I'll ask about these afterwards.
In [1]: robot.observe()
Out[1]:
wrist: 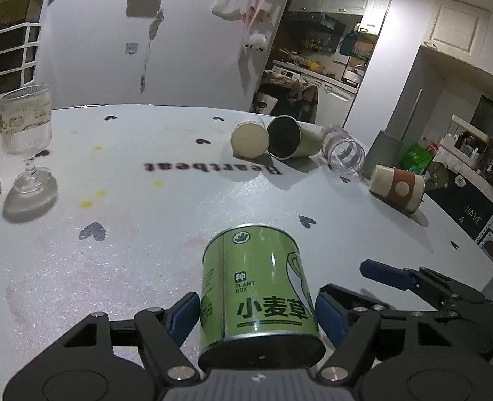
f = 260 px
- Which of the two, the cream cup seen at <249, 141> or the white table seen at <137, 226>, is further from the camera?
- the cream cup
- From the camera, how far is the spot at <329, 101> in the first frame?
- about 88.2 inches
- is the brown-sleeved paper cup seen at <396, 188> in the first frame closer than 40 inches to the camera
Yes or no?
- yes
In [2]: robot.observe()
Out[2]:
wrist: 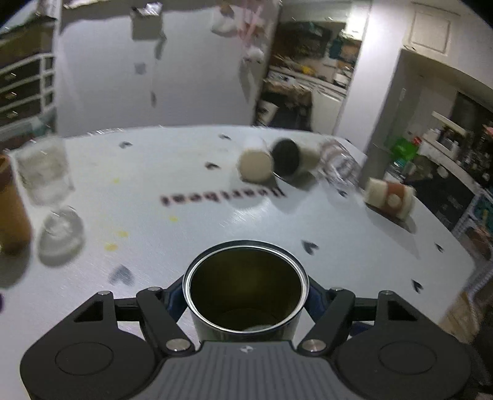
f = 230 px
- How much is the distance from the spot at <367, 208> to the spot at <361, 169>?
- about 4.7 inches
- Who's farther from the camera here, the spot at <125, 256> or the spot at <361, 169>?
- the spot at <361, 169>
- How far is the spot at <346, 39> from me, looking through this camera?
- about 62.7 inches
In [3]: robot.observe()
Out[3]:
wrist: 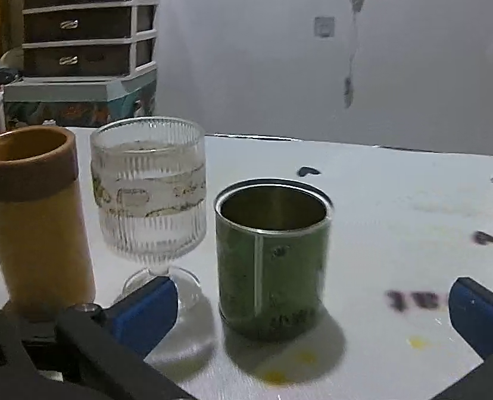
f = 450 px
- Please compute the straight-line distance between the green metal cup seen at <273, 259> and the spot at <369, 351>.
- about 3.6 inches
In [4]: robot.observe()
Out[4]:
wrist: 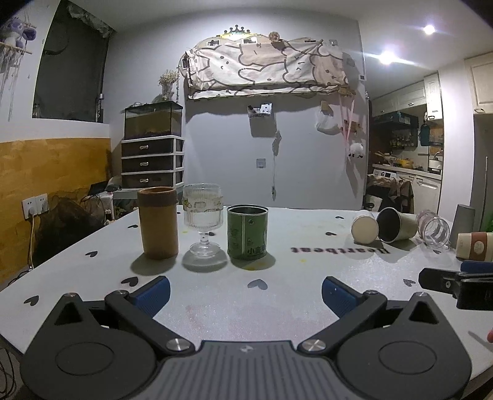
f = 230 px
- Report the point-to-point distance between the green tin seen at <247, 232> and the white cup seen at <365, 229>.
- about 10.6 inches
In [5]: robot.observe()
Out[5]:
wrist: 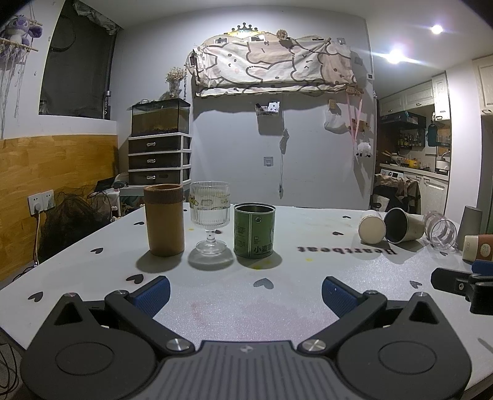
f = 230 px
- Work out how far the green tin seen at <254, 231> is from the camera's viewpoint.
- about 15.1 inches
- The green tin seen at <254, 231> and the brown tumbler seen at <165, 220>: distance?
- about 5.9 inches
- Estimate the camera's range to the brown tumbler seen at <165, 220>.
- about 14.7 inches
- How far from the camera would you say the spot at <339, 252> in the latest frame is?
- about 16.6 inches
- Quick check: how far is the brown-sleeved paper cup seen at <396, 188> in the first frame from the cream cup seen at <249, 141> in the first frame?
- about 11.2 inches
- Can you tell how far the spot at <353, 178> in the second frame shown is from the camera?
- about 18.6 inches
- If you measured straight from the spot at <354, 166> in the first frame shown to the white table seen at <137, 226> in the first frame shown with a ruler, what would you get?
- about 17.3 inches
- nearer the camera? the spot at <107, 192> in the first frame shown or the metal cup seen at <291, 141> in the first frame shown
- the spot at <107, 192> in the first frame shown
